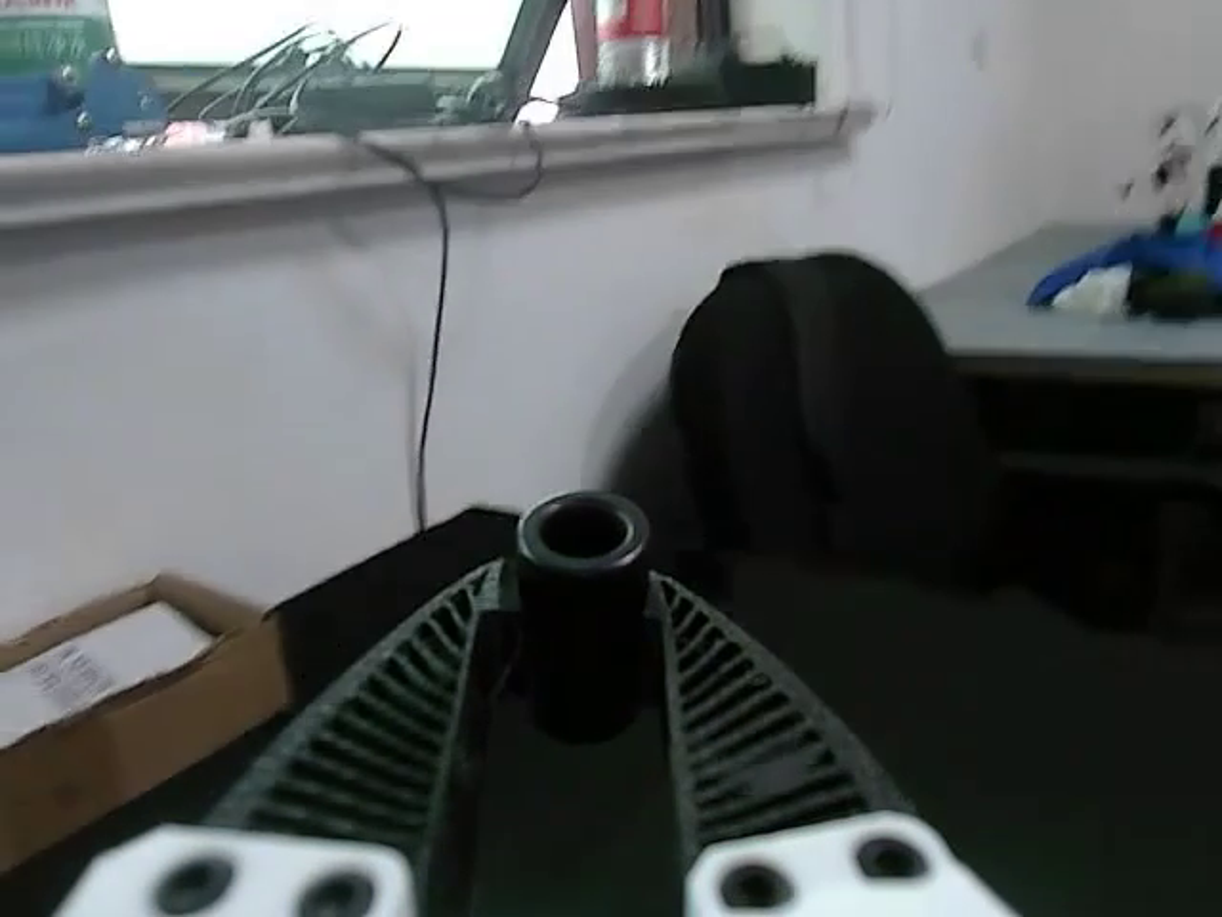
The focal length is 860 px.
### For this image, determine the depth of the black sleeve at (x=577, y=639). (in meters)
Looks like 0.121 m.

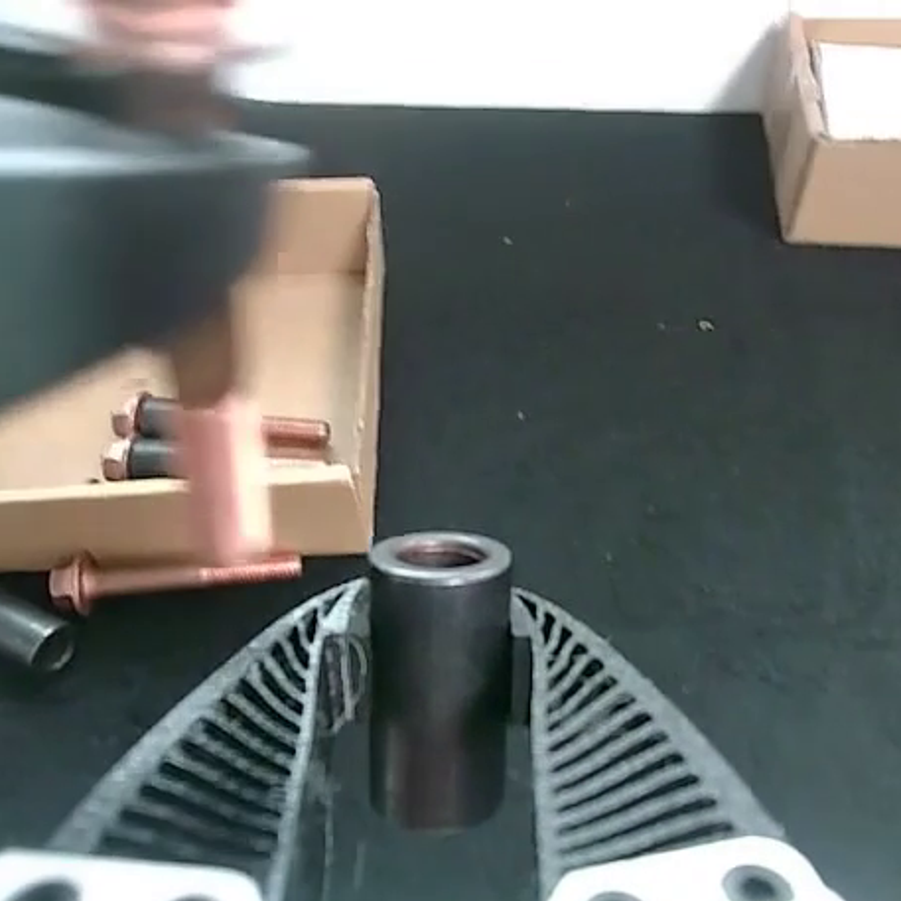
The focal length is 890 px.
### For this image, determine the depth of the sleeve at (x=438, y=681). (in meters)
Looks like 0.122 m.

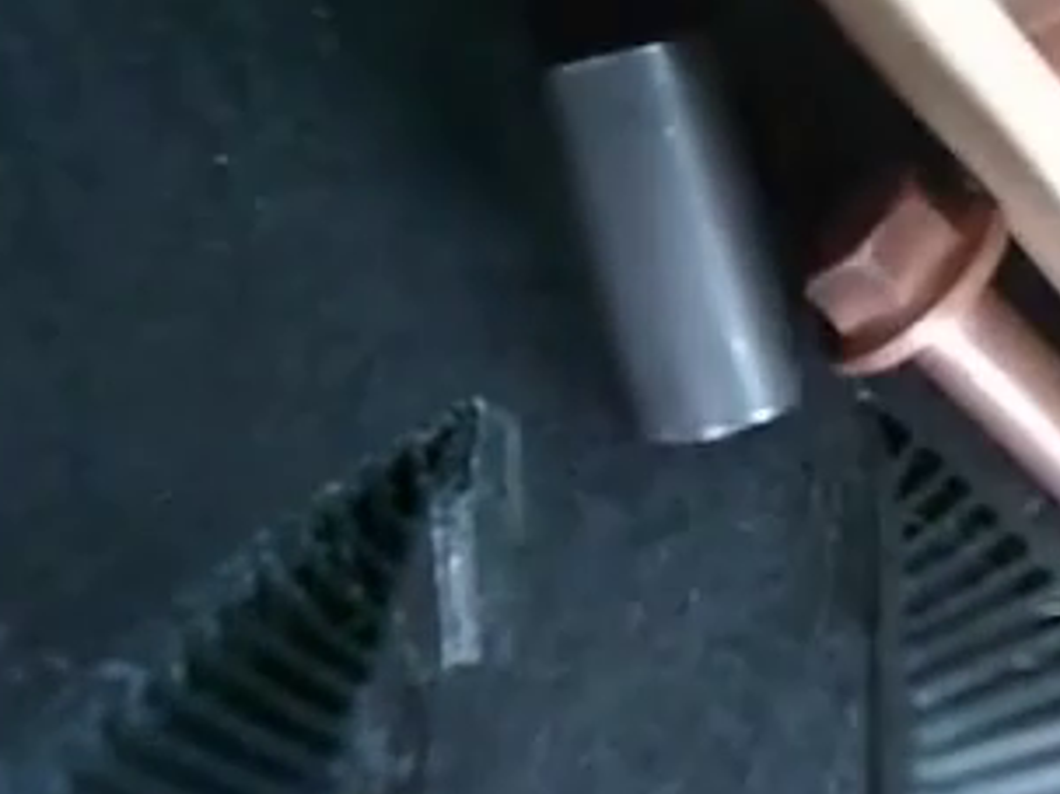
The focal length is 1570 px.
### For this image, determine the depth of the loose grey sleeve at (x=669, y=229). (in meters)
Looks like 0.138 m.

